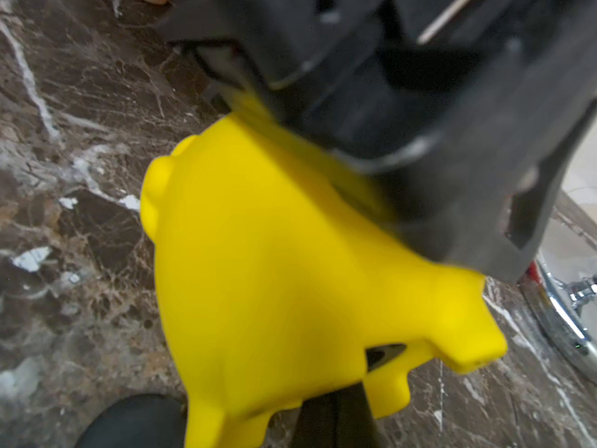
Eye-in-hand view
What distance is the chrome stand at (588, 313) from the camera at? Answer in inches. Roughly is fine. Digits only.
10
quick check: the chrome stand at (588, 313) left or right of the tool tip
right
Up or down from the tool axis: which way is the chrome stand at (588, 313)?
down
